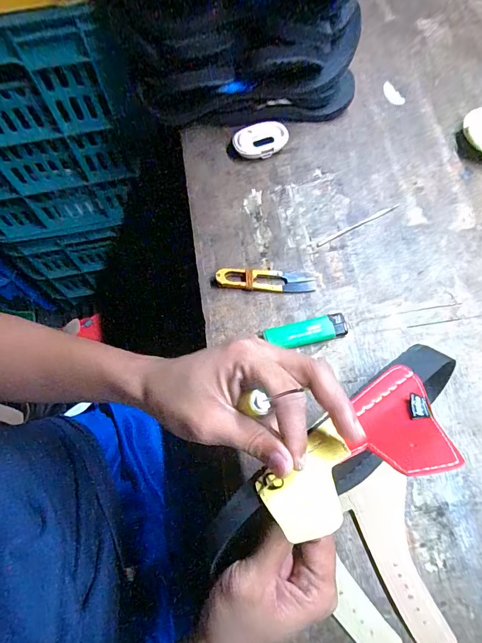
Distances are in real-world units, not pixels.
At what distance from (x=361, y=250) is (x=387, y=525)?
272mm

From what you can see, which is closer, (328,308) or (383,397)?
(383,397)

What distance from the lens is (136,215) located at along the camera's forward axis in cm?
70.2

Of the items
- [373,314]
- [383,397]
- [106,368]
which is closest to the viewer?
[383,397]

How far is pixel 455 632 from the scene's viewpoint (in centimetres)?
25.0

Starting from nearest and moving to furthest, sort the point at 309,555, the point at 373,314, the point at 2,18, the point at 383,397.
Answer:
1. the point at 309,555
2. the point at 383,397
3. the point at 373,314
4. the point at 2,18

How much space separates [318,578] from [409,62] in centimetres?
59.4

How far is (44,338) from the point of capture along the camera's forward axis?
1.060 ft

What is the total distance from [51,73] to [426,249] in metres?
0.474

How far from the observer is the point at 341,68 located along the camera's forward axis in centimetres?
44.1

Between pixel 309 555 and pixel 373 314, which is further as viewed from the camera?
pixel 373 314

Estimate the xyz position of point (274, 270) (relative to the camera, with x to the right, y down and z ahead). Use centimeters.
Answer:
(3.5, -4.7, 39.3)

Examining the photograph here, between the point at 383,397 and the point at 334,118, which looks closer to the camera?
the point at 383,397

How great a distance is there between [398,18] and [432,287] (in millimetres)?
396

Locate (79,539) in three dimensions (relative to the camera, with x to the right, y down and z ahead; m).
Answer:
(-0.166, 0.229, 0.350)

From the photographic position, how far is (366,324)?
0.369m

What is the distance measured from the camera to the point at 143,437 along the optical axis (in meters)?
0.443

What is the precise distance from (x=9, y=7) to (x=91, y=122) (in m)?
0.135

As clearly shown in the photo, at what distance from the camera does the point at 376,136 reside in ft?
1.542

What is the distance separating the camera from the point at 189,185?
44.7cm

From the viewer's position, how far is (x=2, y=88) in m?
0.479

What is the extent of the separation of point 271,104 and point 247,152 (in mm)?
61

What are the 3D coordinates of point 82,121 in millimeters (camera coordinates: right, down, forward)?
(-212, -259, 539)
